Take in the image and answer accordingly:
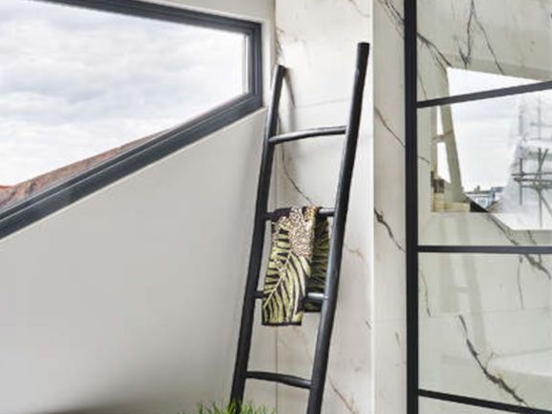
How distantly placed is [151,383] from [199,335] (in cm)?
27

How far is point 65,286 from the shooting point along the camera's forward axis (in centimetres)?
336

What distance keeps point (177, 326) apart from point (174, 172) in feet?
1.95

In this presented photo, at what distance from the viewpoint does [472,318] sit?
11.3ft

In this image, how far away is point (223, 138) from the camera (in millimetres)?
3802

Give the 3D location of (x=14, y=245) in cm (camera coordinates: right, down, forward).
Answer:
(-90, 13, 325)

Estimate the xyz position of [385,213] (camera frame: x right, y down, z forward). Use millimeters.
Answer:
(413, 25, 3584)

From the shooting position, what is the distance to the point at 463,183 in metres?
3.50

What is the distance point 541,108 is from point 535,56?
0.58 feet

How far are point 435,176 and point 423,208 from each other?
5.1 inches

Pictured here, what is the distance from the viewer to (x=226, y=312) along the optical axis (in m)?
3.80

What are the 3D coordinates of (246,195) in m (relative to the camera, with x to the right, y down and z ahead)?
(-0.12, -0.05, 3.87)

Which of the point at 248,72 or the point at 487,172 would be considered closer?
the point at 487,172

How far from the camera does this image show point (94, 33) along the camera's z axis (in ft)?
11.8

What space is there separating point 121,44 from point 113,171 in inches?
20.6

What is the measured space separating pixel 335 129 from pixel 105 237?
931mm

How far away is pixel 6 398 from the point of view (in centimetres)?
324

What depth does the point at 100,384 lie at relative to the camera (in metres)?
3.47

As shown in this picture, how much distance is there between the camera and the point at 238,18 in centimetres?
395
